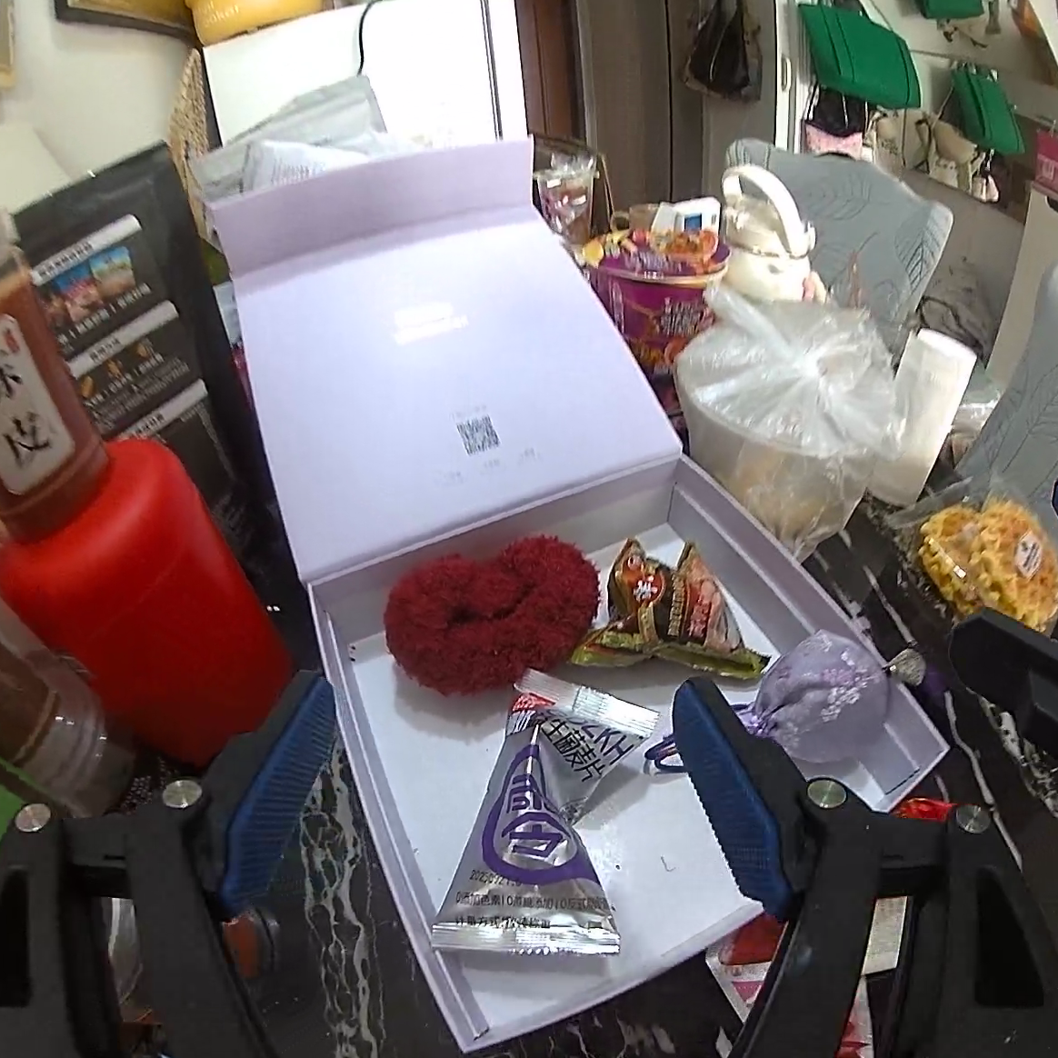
**Question:** If the robot visits the red fluffy scrunchie first and then the red bottle at pixel (119, 570), which way does it travel between them, right or left?
**Answer:** left

**Question:** Suppose wrapping paper unrolled sideways across the frame reached the red bottle at pixel (119, 570) first and the red fluffy scrunchie second. Which edge, left or right, did it start at?
**Answer:** left

**Question:** Raising the minimum range of a depth filter until one of the red fluffy scrunchie or the red bottle at pixel (119, 570) is dropped, which goes first?
**Answer:** the red bottle

**Question:** Cutting away the image from the top down, is the red fluffy scrunchie gone before the silver-purple snack packet at pixel (524, 891)?
**Answer:** yes

**Question:** Suppose a sound pulse were emitted from the camera. Which would it hit later, the red fluffy scrunchie or the silver-purple snack packet at pixel (524, 891)?
**Answer:** the red fluffy scrunchie

**Question:** A curtain is raised over the photo from its bottom edge. Which of the red bottle at pixel (119, 570) or the silver-purple snack packet at pixel (524, 891) gets covered first?
**Answer:** the silver-purple snack packet

